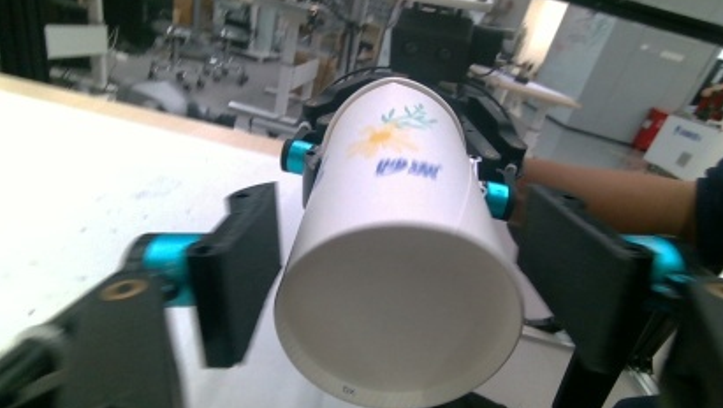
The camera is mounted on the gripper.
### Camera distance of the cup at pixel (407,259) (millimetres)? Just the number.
70

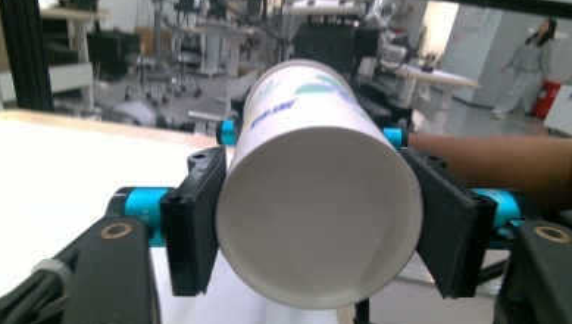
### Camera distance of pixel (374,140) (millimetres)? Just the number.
81

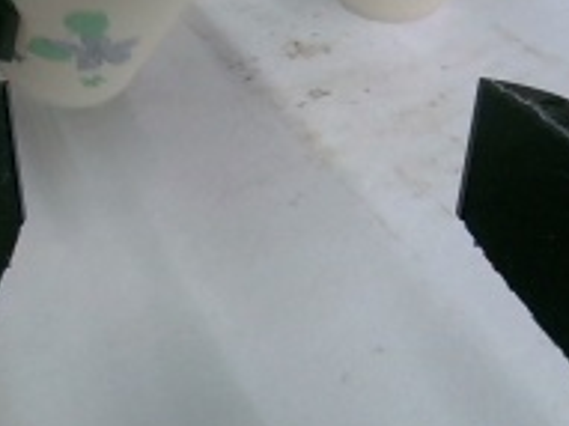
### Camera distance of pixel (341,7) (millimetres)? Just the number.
315

